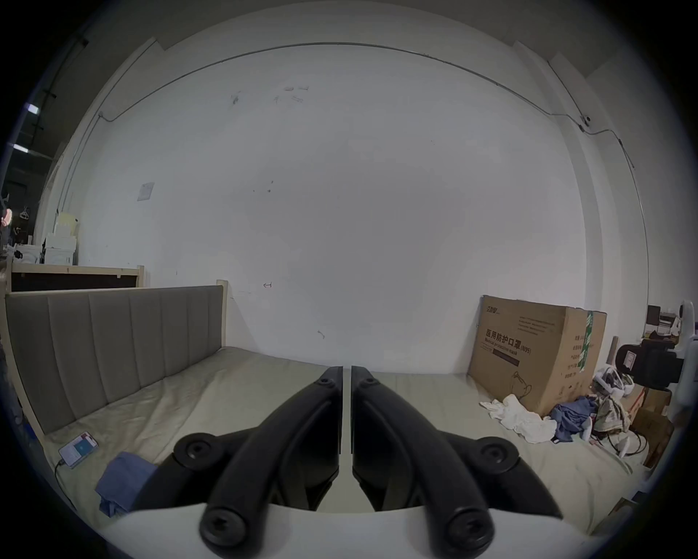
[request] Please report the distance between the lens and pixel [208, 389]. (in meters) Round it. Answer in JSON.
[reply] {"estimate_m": 0.59}
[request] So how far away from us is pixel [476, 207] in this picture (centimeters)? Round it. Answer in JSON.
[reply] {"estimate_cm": 109}
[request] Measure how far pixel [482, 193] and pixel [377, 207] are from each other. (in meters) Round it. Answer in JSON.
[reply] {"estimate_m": 0.73}
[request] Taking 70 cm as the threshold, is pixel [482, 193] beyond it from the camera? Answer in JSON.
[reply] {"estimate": true}
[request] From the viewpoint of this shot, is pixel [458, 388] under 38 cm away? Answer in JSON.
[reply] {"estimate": false}
